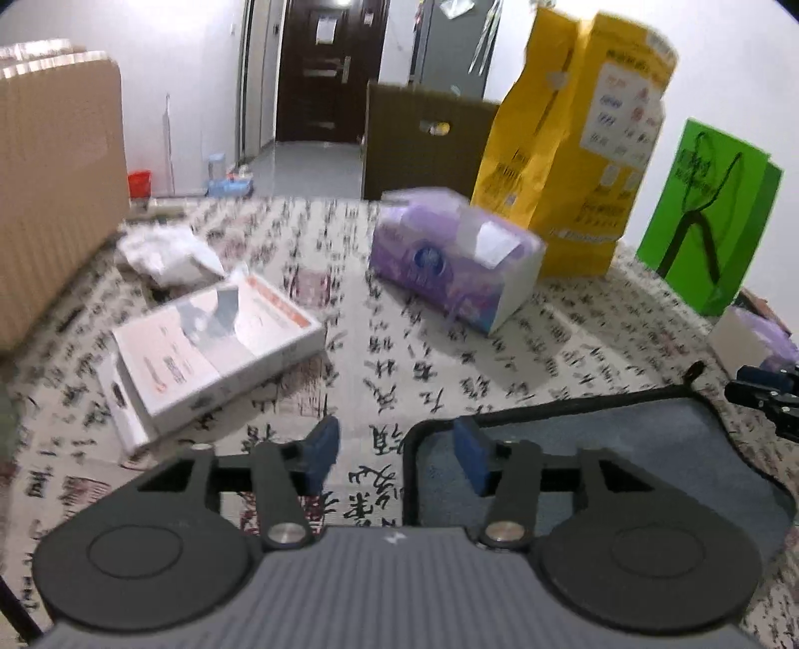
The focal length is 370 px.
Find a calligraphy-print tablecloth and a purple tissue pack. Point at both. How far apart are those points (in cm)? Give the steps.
Calligraphy-print tablecloth: pixel (399, 340), depth ≈ 28.1 cm
Purple tissue pack: pixel (449, 260), depth ≈ 28.2 cm
Difference in the image plane ≈ 7.2 cm
Depth difference = 28.2 - 28.1 = 0.1 cm
Straight-line distance = √(difference in the image plane² + depth difference²) = √(7.2² + 0.1²) = 7.2 cm
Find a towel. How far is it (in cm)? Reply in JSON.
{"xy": [666, 441], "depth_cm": 21.0}
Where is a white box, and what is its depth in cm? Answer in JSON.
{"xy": [209, 344], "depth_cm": 21.7}
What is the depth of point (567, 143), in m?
0.290
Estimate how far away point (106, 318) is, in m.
0.246
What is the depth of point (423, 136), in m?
0.934
